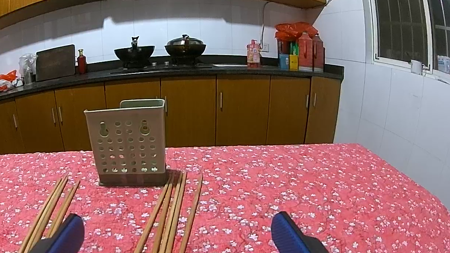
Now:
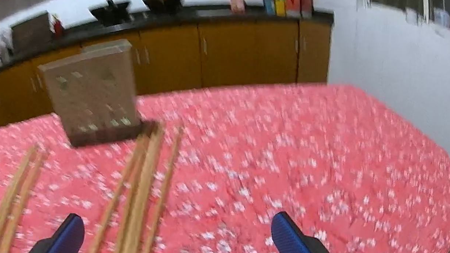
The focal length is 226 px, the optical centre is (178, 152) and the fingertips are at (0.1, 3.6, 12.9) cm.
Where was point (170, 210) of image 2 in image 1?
[192, 247]
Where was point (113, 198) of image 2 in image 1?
[143, 234]
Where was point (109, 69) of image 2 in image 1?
[146, 122]
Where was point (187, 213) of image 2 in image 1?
[206, 251]
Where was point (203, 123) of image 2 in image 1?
[220, 177]
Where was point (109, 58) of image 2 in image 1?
[147, 112]
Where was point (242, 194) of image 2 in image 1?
[251, 238]
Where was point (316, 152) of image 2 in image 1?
[315, 206]
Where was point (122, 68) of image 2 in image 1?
[157, 122]
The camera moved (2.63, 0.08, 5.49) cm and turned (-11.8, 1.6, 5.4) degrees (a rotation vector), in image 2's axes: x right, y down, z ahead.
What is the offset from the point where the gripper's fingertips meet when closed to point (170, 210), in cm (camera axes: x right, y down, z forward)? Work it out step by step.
Same point in image 1: (192, 247)
Lens distortion: too large to triangulate
Depth by eye: about 22.9 cm
Right of the camera: about -0.9 cm
Down from the camera: about 6.0 cm
From the fingertips = (right, down, depth) - fingertips = (-0.9, 6.0, 22.9) - (0.1, 3.6, 12.9) = (-1.0, 2.4, 10.0) cm
If I closed now, would that point be between the fingertips? no
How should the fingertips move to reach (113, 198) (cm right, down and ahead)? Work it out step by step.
Same point in image 1: (143, 234)
Lens distortion: small
Corrected for the turn = (143, 234) rotated by (11.8, -1.6, -5.4) degrees = (144, 188)
Shift in x = 144 - 113 = 31 px
Pixels from centre = 144 - 178 = -34 px
Depth = (focal length * move right - pixels from centre * move ahead) / shift = (226 * 2.63 - (-34) * 5.49) / 31 = (594.38 - (-186.66)) / 31 = 781.04 / 31 = 25.2 cm
Right of the camera: about -7.7 cm
Down from the camera: about 5.3 cm
From the fingertips = (right, down, depth) - fingertips = (-7.7, 5.3, 25.2) - (0.1, 3.6, 12.9) = (-7.8, 1.7, 12.3) cm
If I closed now, would that point be between the fingertips? no
